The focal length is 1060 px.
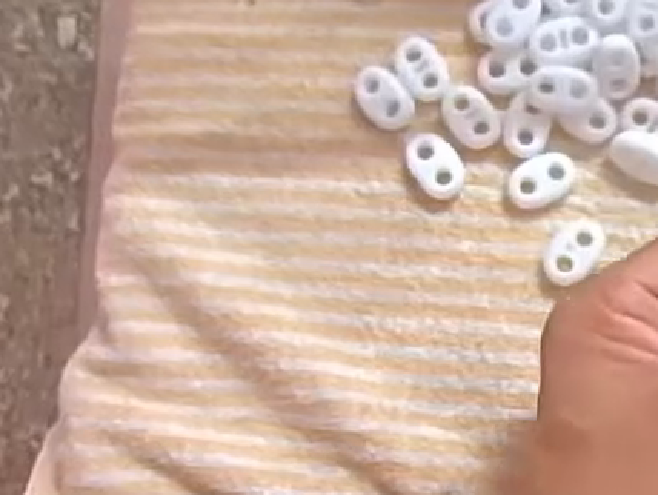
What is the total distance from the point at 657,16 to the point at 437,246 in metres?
0.100

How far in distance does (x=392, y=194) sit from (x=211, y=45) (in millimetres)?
82

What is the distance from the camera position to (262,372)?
33.9cm

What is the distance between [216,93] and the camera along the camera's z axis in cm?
36.8

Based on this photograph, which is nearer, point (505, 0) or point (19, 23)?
point (505, 0)

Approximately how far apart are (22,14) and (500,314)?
2.433 ft

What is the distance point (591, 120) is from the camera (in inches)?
13.00

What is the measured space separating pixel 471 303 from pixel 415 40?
0.088 meters

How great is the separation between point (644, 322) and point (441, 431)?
0.307 ft

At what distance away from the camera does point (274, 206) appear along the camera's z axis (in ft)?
1.166

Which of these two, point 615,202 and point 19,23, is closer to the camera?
point 615,202

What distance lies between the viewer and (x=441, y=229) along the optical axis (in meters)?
0.340

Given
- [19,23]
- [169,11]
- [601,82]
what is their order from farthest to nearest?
[19,23] > [169,11] > [601,82]

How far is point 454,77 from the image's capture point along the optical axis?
1.126 feet

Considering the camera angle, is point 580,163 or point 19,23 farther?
point 19,23

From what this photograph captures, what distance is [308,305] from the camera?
34.5cm

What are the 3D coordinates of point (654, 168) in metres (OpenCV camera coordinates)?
(0.102, -0.025, 0.323)

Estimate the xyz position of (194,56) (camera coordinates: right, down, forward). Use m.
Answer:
(-0.044, -0.064, 0.371)

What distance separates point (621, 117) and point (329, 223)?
0.100 m

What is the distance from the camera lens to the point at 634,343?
25.1 centimetres

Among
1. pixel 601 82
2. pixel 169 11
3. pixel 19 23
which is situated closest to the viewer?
pixel 601 82

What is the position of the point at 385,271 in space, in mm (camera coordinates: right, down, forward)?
(18, 8, 343)

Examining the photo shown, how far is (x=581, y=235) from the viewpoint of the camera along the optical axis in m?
0.326
